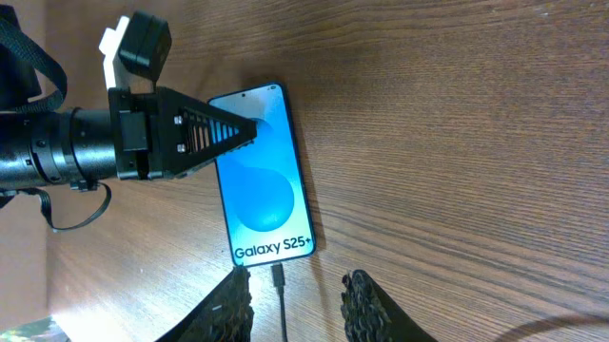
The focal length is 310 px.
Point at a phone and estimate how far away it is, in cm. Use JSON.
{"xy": [262, 190], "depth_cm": 27.8}
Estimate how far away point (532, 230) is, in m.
0.179
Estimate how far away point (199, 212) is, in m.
0.374
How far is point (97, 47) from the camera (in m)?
0.554
